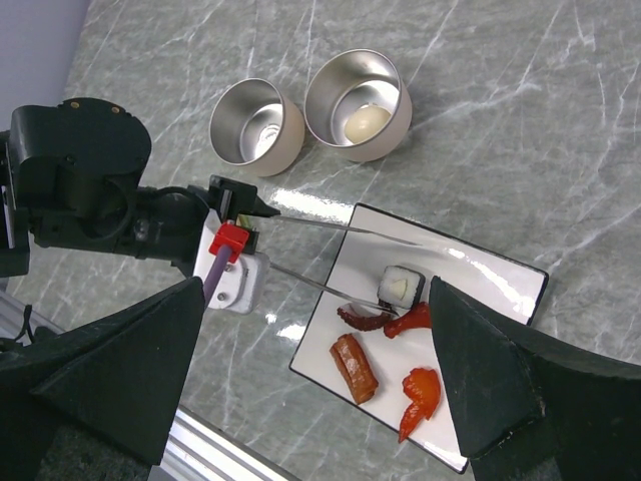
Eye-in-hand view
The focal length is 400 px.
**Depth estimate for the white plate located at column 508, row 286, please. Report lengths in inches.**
~15.3 in

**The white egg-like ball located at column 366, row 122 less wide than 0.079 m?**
yep

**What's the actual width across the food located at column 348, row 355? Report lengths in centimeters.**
~3.2 cm

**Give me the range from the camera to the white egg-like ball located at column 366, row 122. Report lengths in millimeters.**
~450 mm

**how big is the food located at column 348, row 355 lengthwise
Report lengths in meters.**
~0.071 m

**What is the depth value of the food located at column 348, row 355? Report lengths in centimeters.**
~44.0 cm

